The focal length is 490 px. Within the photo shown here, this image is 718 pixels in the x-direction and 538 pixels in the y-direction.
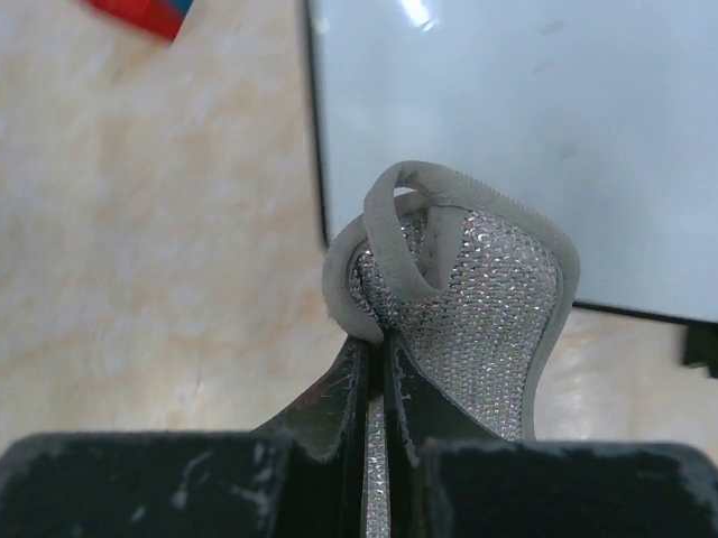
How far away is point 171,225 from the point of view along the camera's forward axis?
1.048 feet

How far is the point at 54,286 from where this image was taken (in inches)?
13.09

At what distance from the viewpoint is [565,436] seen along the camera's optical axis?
0.26 metres

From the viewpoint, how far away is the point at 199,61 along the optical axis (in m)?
0.33

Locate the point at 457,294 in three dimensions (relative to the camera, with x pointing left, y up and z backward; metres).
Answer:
(-0.030, -0.008, -0.145)

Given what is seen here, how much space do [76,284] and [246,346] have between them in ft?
0.41

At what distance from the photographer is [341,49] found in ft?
0.62

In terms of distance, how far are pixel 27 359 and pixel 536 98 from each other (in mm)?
347

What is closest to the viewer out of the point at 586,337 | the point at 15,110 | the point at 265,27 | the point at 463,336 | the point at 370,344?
the point at 370,344

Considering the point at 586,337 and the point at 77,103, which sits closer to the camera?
the point at 586,337

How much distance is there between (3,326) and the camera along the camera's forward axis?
0.34 meters

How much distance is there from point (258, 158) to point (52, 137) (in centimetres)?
14.9

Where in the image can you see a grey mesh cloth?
(467, 304)

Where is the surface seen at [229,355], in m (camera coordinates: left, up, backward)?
(0.079, -0.054, -0.305)

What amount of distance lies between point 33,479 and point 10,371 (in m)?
0.37

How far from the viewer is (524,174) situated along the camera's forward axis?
0.20m

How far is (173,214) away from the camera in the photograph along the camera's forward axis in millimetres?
320

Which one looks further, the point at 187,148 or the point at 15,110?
the point at 15,110
